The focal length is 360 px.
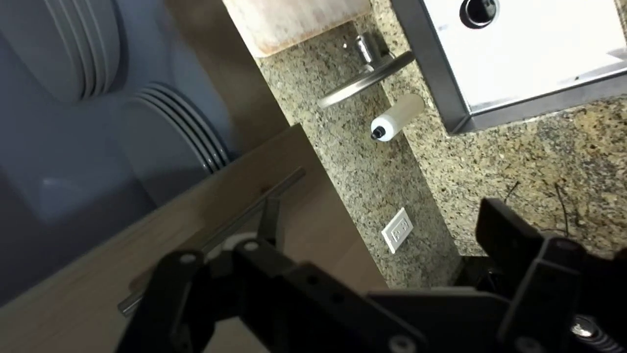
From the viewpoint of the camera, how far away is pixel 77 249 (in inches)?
20.23

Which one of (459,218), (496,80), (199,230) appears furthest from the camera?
(459,218)

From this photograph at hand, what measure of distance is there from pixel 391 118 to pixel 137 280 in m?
0.68

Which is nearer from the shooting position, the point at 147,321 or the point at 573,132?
the point at 147,321

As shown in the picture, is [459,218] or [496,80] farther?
[459,218]

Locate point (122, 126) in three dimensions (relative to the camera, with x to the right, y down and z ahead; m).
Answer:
(-0.258, -0.068, 0.479)

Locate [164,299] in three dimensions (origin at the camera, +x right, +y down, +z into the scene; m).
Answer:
(-0.039, 0.031, 0.092)

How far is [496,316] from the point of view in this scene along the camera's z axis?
3.47 inches

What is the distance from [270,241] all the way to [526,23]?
92.0cm

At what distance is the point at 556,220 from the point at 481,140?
10.14 inches

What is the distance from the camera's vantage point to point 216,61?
38.4 cm

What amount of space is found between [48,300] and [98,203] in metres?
0.33

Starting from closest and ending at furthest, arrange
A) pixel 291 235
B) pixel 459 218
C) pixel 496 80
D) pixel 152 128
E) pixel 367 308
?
1. pixel 367 308
2. pixel 291 235
3. pixel 152 128
4. pixel 496 80
5. pixel 459 218

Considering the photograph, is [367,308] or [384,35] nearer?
[367,308]

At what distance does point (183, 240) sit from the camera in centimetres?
30.8

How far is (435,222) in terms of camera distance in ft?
3.43

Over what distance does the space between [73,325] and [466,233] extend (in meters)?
1.01

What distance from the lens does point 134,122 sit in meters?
0.45

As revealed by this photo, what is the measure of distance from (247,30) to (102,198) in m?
0.40

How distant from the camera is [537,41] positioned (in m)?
0.81

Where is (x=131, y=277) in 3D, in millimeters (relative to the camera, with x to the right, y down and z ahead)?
(-143, 78, 278)

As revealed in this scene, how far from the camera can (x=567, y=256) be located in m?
0.11

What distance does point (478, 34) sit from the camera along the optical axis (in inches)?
34.86
